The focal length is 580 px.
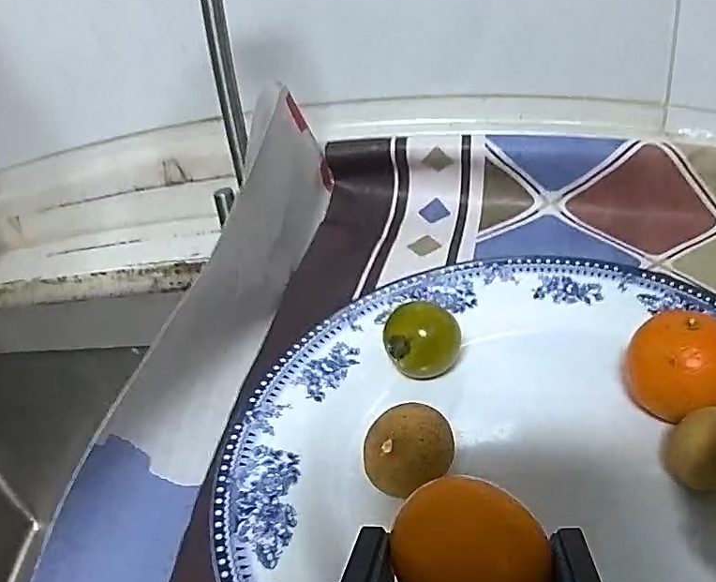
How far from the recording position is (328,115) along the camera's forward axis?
33.0 centimetres

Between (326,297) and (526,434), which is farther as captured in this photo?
(326,297)

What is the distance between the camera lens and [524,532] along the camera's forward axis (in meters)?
0.096

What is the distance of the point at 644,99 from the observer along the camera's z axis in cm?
28.9

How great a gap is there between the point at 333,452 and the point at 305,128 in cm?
18.0

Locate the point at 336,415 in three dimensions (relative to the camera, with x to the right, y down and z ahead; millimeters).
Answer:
(-7, 41, 189)

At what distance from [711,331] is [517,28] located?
20.1 cm

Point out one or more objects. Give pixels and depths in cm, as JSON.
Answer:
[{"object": "blue-and-white plate", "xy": [326, 361], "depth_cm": 20.9}, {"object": "green tomato", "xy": [422, 339], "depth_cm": 19.5}, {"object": "white paper sheet", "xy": [251, 267], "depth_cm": 24.1}, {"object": "mandarin", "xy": [686, 364], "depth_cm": 15.7}, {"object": "small orange fruit", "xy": [471, 558], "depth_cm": 9.2}, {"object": "brown longan", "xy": [410, 447], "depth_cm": 15.2}]

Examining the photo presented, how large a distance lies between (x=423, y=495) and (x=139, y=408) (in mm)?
127

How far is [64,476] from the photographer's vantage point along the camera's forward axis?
225 millimetres

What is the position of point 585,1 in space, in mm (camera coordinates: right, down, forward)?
(111, -162, 266)

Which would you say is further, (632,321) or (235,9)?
(235,9)

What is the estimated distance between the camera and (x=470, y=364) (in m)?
0.205

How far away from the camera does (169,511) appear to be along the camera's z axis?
0.609 ft

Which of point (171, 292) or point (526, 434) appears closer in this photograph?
point (526, 434)

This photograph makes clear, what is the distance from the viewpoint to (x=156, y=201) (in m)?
0.361

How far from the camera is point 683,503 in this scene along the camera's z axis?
14.1 centimetres

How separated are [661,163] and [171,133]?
292 millimetres
